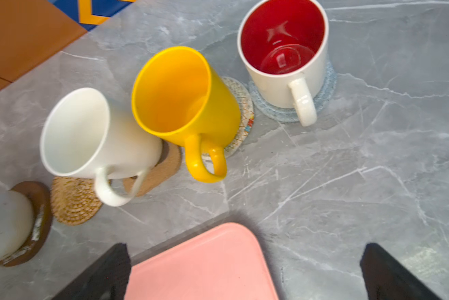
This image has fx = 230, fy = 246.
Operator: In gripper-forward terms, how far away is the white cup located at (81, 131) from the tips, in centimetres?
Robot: roughly 17cm
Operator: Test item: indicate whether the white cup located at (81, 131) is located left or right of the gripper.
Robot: left
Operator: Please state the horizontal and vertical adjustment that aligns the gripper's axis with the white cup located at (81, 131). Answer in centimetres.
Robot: left: 18cm and down: 4cm
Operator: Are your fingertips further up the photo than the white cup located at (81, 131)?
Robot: no
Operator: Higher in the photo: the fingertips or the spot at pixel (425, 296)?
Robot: the fingertips
